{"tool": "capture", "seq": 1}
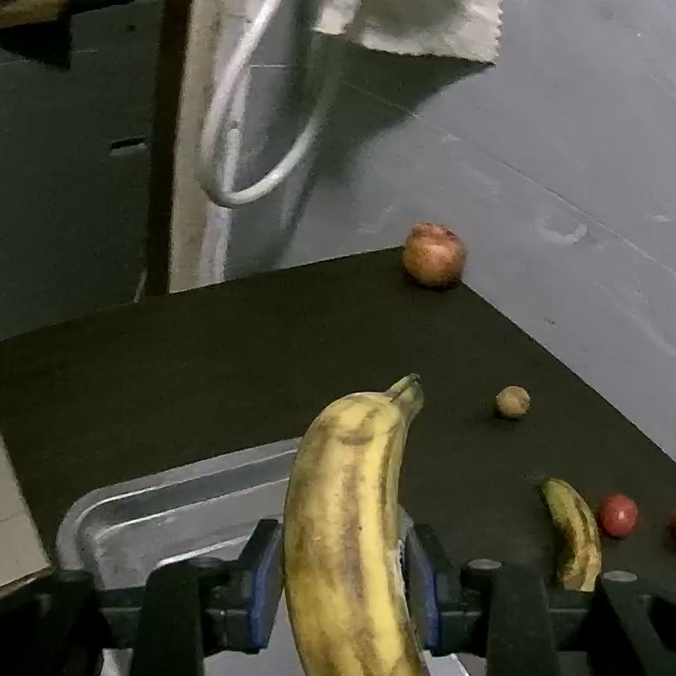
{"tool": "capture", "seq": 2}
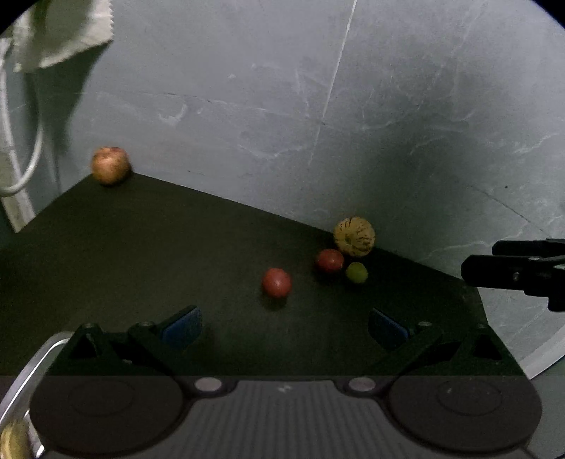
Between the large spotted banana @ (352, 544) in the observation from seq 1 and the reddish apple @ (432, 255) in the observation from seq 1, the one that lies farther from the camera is the reddish apple.
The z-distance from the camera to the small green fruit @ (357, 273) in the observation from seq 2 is 29 centimeters.
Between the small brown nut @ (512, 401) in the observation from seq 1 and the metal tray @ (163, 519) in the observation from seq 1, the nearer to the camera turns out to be the metal tray.
